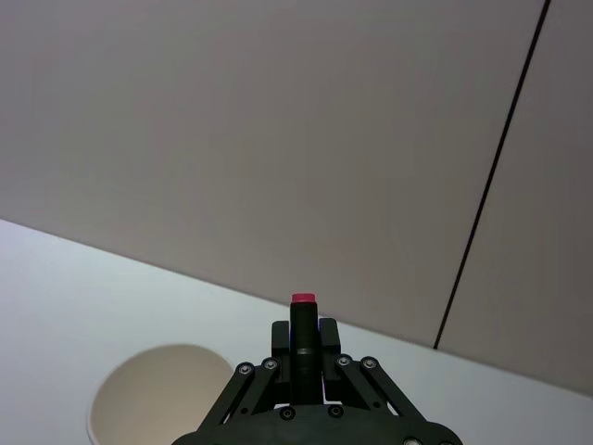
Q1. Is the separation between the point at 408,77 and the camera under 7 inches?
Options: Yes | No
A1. No

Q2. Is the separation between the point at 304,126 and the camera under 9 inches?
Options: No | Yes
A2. No

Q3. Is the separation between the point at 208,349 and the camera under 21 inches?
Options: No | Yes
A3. Yes

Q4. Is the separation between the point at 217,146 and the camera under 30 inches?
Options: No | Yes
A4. Yes

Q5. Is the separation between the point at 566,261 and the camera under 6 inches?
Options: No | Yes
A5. No

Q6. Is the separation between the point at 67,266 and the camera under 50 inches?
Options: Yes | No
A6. Yes

